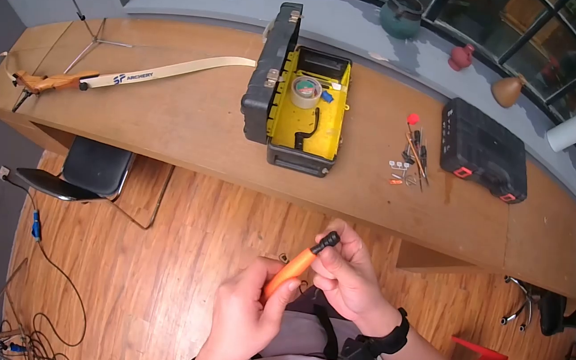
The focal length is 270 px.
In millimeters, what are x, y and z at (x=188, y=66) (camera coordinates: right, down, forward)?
(-314, -374, 788)

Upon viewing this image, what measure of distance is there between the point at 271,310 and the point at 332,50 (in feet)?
2.794

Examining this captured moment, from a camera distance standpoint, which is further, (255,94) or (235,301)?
(255,94)

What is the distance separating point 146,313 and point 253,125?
1.330 m

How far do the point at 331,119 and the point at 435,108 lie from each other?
0.417 meters

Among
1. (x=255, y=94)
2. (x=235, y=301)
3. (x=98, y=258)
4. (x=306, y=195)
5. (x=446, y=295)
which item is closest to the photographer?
(x=235, y=301)

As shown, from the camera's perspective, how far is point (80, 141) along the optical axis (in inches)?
42.16

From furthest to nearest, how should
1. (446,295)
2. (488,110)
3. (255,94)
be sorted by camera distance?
1. (446,295)
2. (488,110)
3. (255,94)

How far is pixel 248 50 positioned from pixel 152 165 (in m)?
0.969

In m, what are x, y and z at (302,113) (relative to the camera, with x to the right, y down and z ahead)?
(0.043, -0.202, 0.818)

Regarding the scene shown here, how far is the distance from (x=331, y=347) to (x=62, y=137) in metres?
1.495

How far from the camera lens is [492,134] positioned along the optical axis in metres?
0.797

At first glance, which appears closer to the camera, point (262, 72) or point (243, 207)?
point (262, 72)

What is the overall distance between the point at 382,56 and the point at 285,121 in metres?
0.405

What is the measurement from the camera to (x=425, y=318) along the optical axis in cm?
146.2

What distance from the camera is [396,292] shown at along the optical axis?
58.98 inches

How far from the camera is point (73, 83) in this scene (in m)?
0.735

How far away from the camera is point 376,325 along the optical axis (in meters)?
0.308

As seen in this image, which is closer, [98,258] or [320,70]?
[320,70]

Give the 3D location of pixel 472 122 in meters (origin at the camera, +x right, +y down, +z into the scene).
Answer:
(0.640, -0.217, 0.781)

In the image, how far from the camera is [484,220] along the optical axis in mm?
791

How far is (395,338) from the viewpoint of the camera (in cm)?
30.6

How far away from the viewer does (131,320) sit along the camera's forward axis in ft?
4.022
